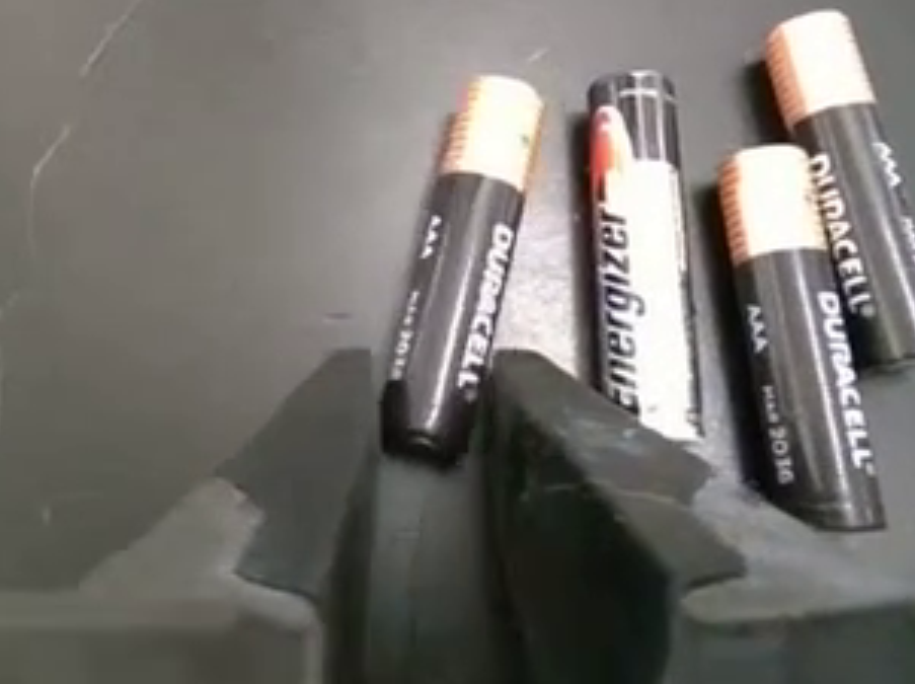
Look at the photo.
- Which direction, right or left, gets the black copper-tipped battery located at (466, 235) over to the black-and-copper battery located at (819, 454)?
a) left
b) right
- b
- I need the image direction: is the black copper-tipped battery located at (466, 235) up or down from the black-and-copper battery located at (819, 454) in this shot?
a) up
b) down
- a
